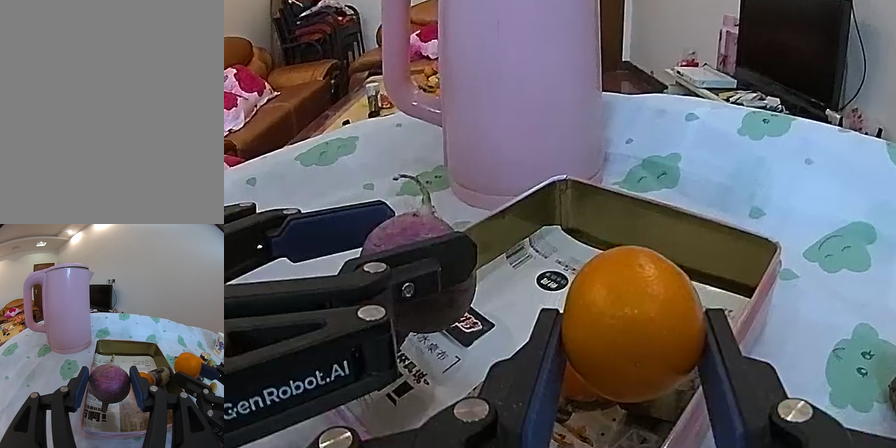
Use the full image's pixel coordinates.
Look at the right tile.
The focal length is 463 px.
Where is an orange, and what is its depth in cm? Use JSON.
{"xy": [633, 331], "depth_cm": 9.9}
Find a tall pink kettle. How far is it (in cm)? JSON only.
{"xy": [521, 68], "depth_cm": 31.7}
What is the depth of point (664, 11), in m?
3.40
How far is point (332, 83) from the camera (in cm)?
271.0
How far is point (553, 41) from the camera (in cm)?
31.6
